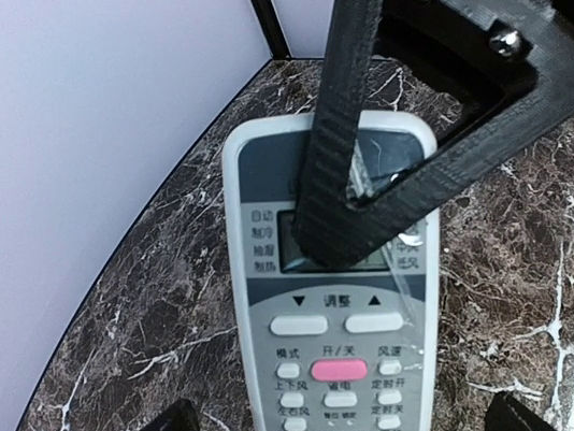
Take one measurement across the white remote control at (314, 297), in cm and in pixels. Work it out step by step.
Real span: about 5.2 cm
Edge pixels: (234, 297), (438, 297)
Span in the image = 438 - 234 = 204 px
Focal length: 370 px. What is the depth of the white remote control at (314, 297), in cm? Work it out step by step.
Distance = focal length * real span / span in the image = 370 * 5.2 / 204 = 9.4 cm
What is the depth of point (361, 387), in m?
0.092
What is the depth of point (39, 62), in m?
0.354
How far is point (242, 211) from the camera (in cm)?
8.7
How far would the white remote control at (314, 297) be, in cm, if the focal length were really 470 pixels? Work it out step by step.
Distance = focal length * real span / span in the image = 470 * 5.2 / 204 = 12.0 cm
